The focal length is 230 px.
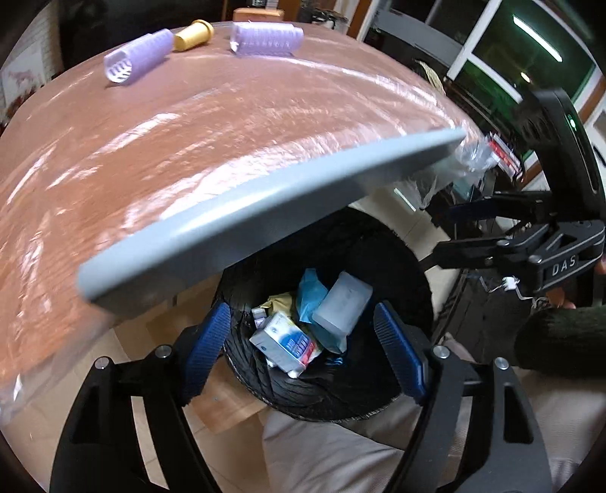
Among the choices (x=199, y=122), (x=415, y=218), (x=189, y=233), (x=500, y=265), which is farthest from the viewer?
(x=415, y=218)

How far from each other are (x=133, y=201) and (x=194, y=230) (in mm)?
45

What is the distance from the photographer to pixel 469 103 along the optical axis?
4.654 feet

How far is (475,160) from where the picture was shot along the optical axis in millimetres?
248

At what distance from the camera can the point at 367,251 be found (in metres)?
0.288

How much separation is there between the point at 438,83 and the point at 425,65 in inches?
7.18

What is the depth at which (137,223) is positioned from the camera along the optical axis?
0.248 feet

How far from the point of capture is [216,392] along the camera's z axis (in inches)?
12.95

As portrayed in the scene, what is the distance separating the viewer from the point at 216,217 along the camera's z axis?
2.61 inches

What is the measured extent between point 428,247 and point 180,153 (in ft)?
3.923

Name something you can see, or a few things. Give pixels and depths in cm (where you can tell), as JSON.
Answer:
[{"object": "yellow tube", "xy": [193, 35]}, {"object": "table", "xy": [227, 151], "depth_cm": 10.2}, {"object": "yellow scrap", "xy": [280, 301]}, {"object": "black-lined bin", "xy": [394, 265], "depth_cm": 27.2}]

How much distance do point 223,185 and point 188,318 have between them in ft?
1.202

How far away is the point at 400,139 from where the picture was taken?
11.1 centimetres

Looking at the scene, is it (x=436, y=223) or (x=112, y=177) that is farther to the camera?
(x=436, y=223)

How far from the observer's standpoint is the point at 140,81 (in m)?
0.122

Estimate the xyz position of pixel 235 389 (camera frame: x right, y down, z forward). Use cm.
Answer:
(-11.5, 24.5, 34.0)

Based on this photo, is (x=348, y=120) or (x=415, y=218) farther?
(x=415, y=218)

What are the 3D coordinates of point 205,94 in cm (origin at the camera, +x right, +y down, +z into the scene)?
(-6.4, -10.3, 12.2)
